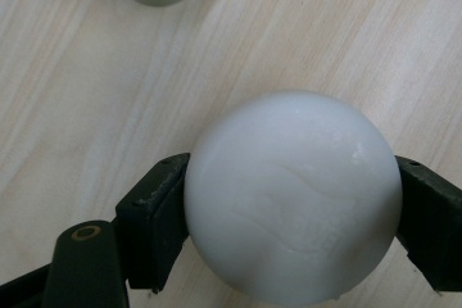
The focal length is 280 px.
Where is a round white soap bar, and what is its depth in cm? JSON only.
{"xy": [293, 189], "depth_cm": 7.4}
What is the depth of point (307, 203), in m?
0.074
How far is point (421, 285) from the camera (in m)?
0.144
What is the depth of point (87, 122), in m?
0.129
